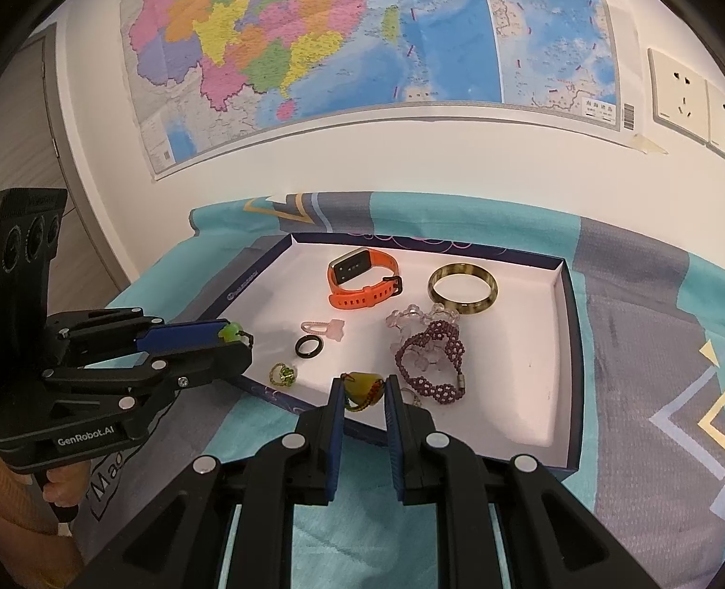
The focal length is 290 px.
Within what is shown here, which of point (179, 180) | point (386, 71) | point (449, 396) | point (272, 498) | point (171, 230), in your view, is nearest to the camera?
point (272, 498)

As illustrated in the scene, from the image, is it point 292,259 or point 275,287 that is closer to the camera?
point 275,287

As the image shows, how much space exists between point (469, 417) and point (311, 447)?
0.385 ft

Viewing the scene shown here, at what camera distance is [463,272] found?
26.4cm

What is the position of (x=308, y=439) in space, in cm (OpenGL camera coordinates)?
(-1.7, -4.5, -8.1)

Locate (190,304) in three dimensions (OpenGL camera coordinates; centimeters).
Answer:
(-21.3, -0.9, -31.4)

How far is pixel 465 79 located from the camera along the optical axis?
22.7 centimetres

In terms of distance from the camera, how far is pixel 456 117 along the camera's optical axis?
0.853 feet

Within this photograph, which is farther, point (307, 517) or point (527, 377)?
point (527, 377)

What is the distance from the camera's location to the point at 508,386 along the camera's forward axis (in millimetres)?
166

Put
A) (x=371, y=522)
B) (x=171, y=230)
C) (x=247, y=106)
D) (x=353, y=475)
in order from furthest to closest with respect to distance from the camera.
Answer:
(x=171, y=230) > (x=247, y=106) > (x=353, y=475) > (x=371, y=522)

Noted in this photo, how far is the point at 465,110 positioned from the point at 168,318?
417mm

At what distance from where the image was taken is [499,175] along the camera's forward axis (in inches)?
10.90

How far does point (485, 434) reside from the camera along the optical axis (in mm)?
146

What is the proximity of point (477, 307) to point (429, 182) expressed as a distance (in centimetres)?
17.8

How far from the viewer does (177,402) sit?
200 mm

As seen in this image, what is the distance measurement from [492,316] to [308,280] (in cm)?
18.3

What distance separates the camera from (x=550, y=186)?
25.3cm

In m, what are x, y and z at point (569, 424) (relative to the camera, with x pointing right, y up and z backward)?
(0.118, -0.071, -0.120)

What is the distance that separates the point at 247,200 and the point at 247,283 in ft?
0.815

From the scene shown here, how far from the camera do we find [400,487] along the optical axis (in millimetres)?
65

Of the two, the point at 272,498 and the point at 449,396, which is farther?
the point at 449,396

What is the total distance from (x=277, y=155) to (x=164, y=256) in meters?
0.306
